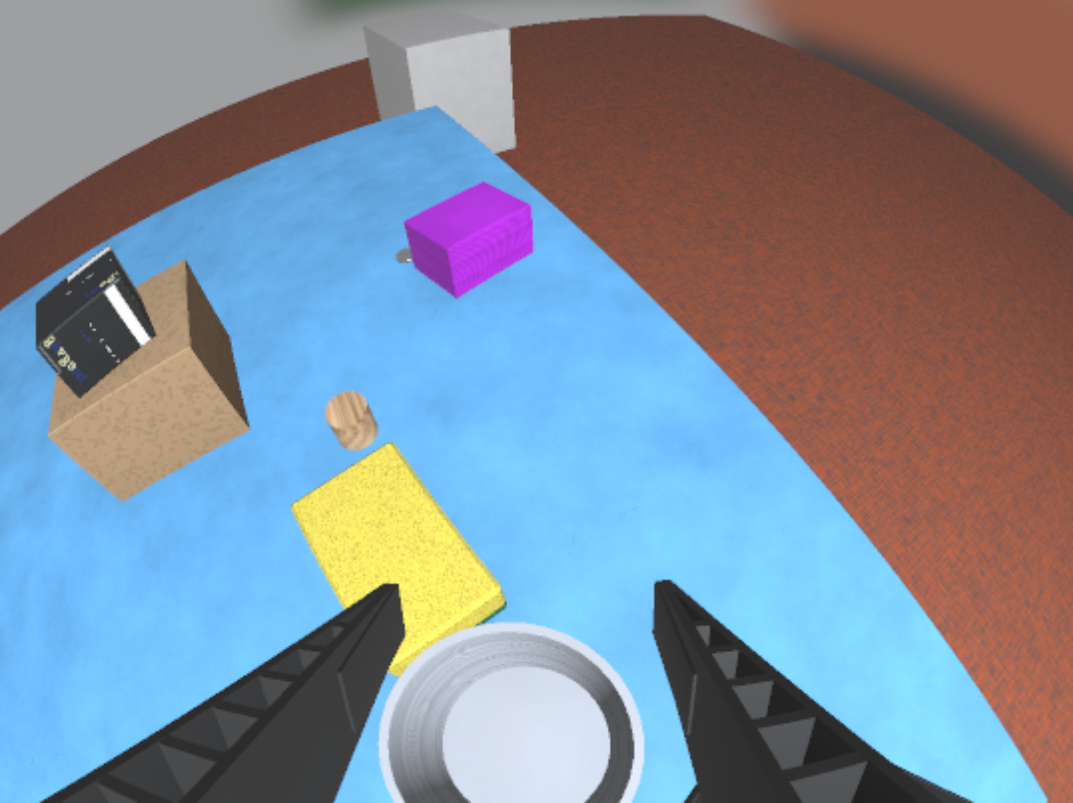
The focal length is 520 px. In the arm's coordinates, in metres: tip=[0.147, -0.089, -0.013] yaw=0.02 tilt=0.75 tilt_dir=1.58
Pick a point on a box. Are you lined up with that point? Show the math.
Box: at (156, 395)
Going straight down, the gripper lands at: (530, 629)
Offset right in the image ≈ -0.209 m
Offset up in the image ≈ 0.111 m
Image right, in the arm's axes = (cos(yaw), sin(yaw)) = (cos(0.02), sin(0.02)) = (1.000, 0.020)
Image up, in the arm's axes = (-sin(yaw), cos(yaw)) = (-0.020, 1.000)
Move = offset right * image right + offset up * image up = -0.209 * (1.000, 0.020) + 0.111 * (-0.020, 1.000) = (-0.211, 0.107) m
New position = tip + move = (0.147, -0.089) + (-0.211, 0.107) = (-0.064, 0.018) m
Distance to move = sqrt((-0.211)^2 + 0.107^2) = 0.237 m
Lined up (within 0.02 m)? 0.237 >= 0.02, so no
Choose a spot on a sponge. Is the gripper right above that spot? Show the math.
Sponge: at (401, 546)
Going straight down, the gripper lands at: (530, 629)
Offset right in the image ≈ -0.059 m
Offset up in the image ≈ 0.046 m
Image right, in the arm's axes = (cos(yaw), sin(yaw)) = (cos(0.02), sin(0.02)) = (1.000, 0.020)
Image up, in the arm's axes = (-sin(yaw), cos(yaw)) = (-0.020, 1.000)
Move = offset right * image right + offset up * image up = -0.059 * (1.000, 0.020) + 0.046 * (-0.020, 1.000) = (-0.060, 0.045) m
New position = tip + move = (0.147, -0.089) + (-0.060, 0.045) = (0.087, -0.044) m
Distance to move = sqrt((-0.060)^2 + 0.045^2) = 0.075 m
Lined up (within 0.02 m)? 0.075 >= 0.02, so no
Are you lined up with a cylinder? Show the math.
Cylinder: at (352, 421)
Going straight down, the gripper lands at: (530, 629)
Offset right in the image ≈ -0.099 m
Offset up in the image ≈ 0.118 m
Image right, in the arm's axes = (cos(yaw), sin(yaw)) = (cos(0.02), sin(0.02)) = (1.000, 0.020)
Image up, in the arm's axes = (-sin(yaw), cos(yaw)) = (-0.020, 1.000)
Move = offset right * image right + offset up * image up = -0.099 * (1.000, 0.020) + 0.118 * (-0.020, 1.000) = (-0.101, 0.116) m
New position = tip + move = (0.147, -0.089) + (-0.101, 0.116) = (0.046, 0.027) m
Distance to move = sqrt((-0.101)^2 + 0.116^2) = 0.154 m
Lined up (within 0.02 m)? 0.154 >= 0.02, so no
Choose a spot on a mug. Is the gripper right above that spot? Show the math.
Mug: at (515, 750)
Going straight down, the gripper lands at: (530, 629)
Offset right in the image ≈ -0.011 m
Offset up in the image ≈ -0.039 m
Image right, in the arm's axes = (cos(yaw), sin(yaw)) = (cos(0.02), sin(0.02)) = (1.000, 0.020)
Image up, in the arm's axes = (-sin(yaw), cos(yaw)) = (-0.020, 1.000)
Move = offset right * image right + offset up * image up = -0.011 * (1.000, 0.020) + (-0.039) * (-0.020, 1.000) = (-0.010, -0.039) m
New position = tip + move = (0.147, -0.089) + (-0.010, -0.039) = (0.137, -0.128) m
Distance to move = sqrt((-0.010)^2 + (-0.039)^2) = 0.040 m
Lined up (within 0.02 m)? 0.040 >= 0.02, so no
